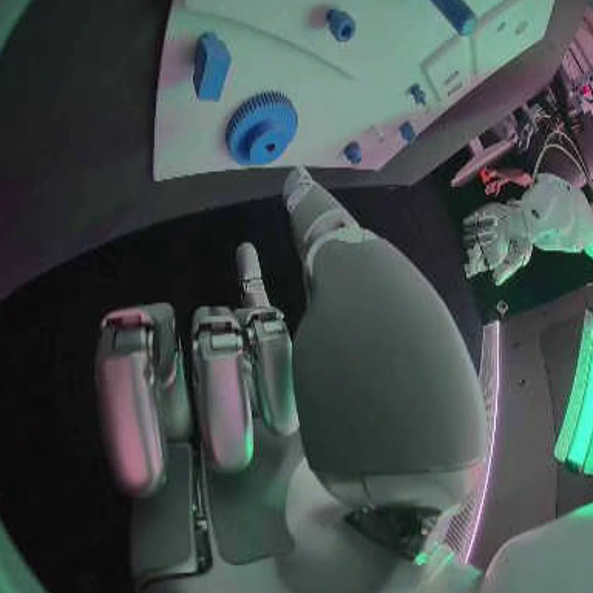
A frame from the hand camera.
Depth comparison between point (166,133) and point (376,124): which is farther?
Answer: point (376,124)
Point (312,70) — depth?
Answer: 4.6in
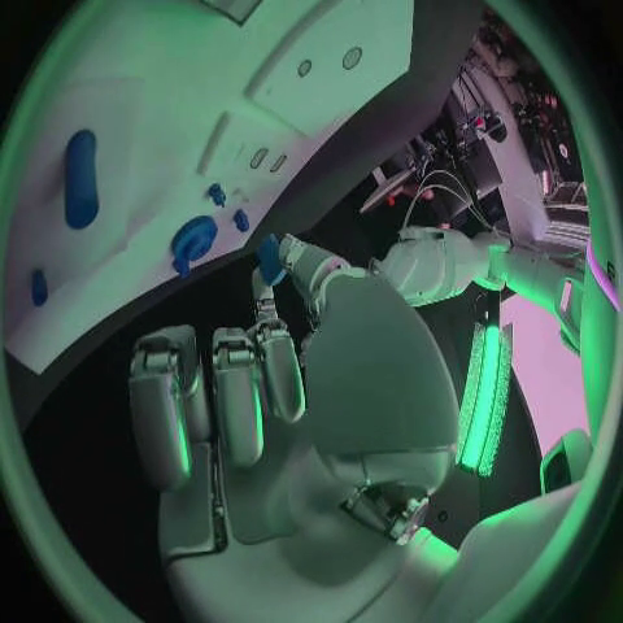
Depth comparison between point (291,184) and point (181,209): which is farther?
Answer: point (291,184)
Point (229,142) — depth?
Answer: 4.3in
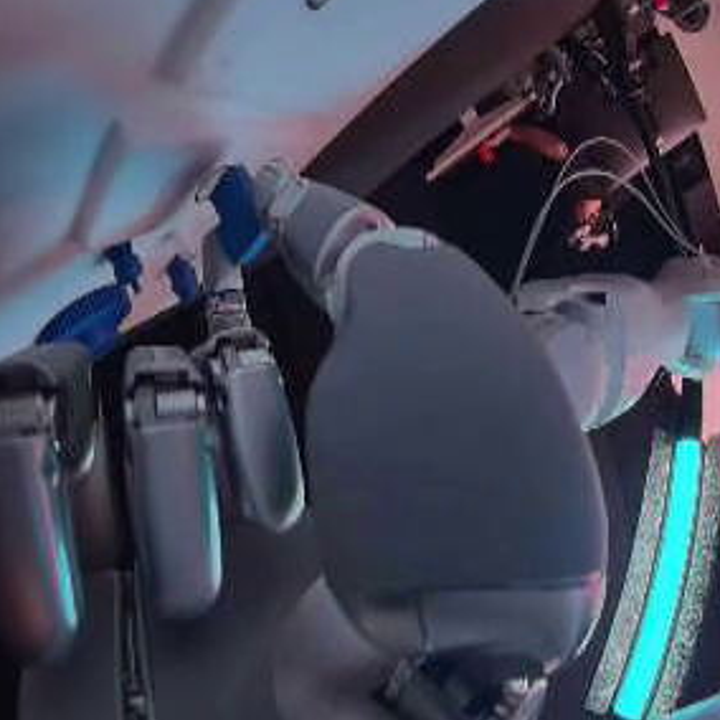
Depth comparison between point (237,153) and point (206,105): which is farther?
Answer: point (237,153)
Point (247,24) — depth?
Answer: 2.6in
